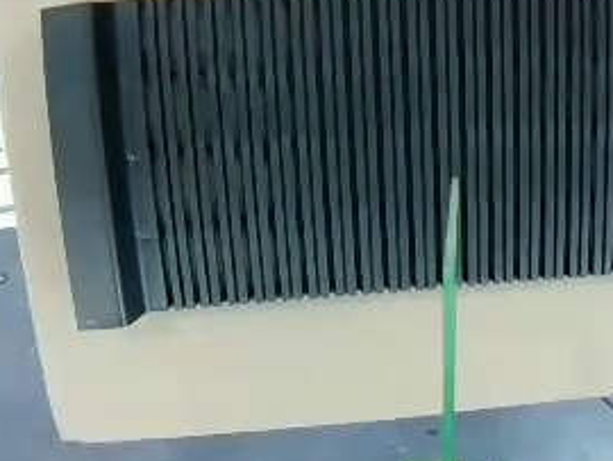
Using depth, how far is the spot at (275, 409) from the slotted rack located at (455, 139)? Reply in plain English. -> About 20.6 cm.
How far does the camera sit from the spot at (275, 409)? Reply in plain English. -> Looks like 51.3 cm.
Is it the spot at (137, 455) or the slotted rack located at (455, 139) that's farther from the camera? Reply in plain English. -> Probably the spot at (137, 455).
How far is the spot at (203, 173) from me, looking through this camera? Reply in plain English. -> Close to 45.2 cm.
